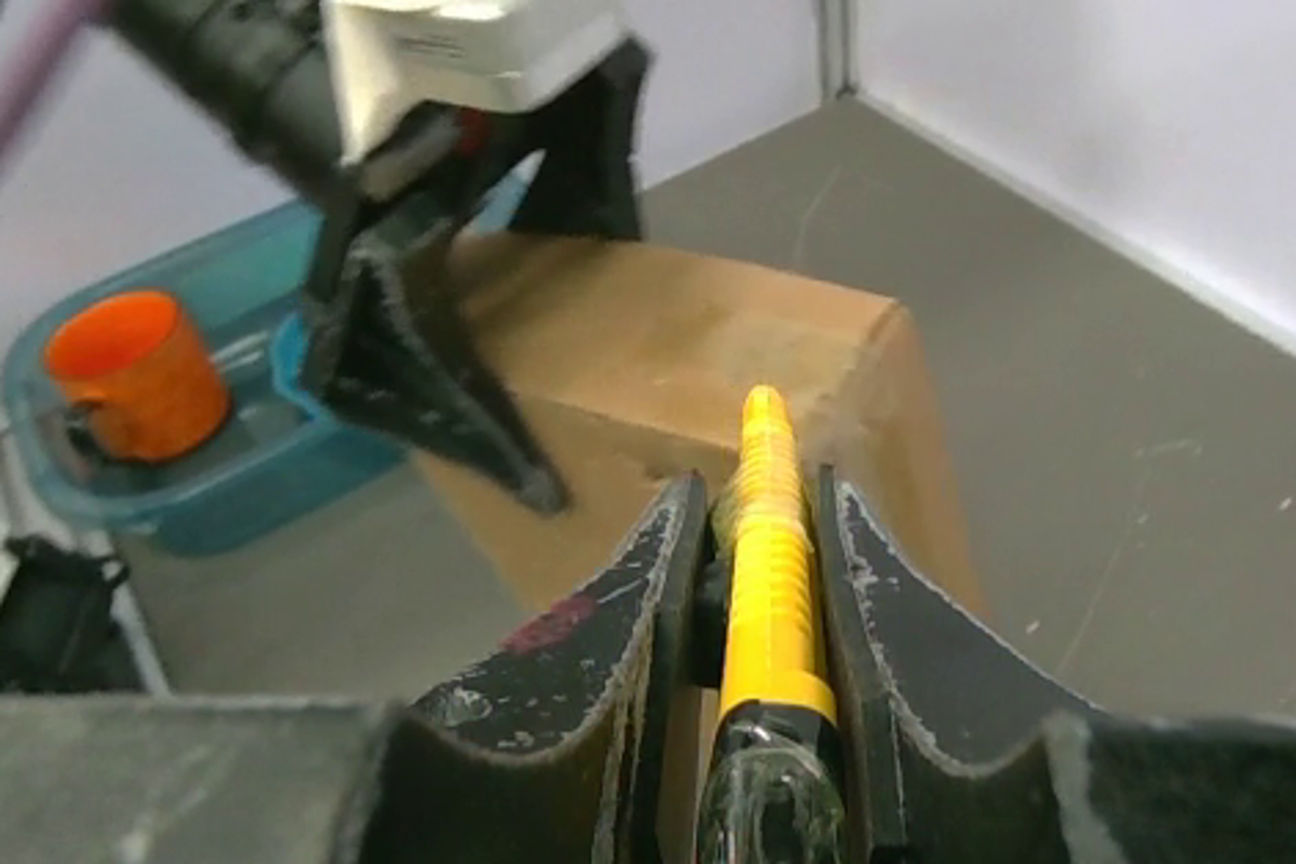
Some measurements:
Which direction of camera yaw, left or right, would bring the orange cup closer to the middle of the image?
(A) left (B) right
(A) left
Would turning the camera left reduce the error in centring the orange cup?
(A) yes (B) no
(A) yes
